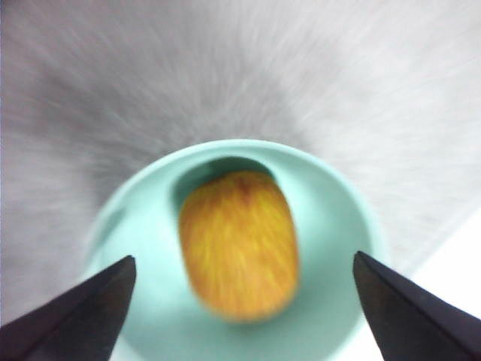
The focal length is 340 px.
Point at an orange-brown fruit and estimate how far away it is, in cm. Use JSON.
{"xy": [240, 244], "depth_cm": 14.2}
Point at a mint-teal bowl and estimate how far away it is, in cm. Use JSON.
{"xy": [331, 289], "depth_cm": 19.6}
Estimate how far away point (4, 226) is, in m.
0.18
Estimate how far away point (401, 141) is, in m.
0.18
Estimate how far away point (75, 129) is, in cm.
16.6
